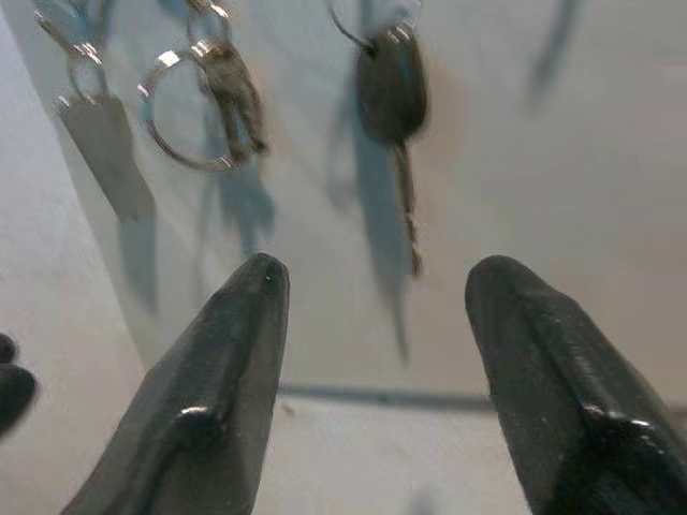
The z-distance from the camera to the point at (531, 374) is 6.9cm.
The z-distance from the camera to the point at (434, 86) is 12.3cm.
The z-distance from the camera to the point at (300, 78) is 14.0cm.
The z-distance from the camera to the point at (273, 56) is 14.1cm.
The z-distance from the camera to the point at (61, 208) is 22.1cm.
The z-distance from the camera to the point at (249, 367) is 6.5cm.
